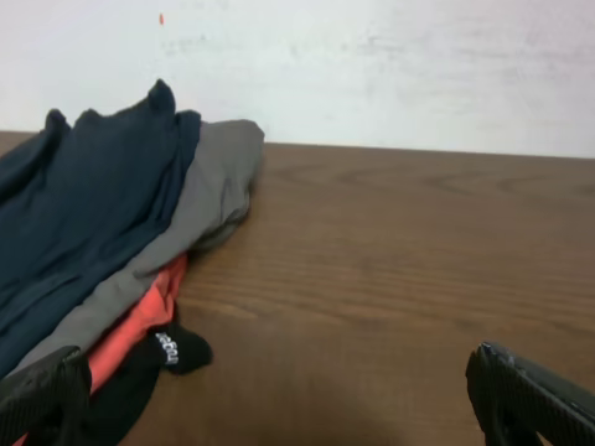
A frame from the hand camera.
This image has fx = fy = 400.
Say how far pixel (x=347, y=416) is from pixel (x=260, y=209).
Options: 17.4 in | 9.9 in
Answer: 9.9 in
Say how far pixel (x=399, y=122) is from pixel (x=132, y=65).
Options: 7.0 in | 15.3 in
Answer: 15.3 in
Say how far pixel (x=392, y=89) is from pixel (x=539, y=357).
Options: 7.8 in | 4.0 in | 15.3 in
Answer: 15.3 in
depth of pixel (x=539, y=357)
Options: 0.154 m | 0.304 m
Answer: 0.304 m
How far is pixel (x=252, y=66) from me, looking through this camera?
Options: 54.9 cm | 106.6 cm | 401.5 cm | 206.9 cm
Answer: 54.9 cm
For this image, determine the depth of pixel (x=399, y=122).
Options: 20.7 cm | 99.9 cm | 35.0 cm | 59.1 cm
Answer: 59.1 cm
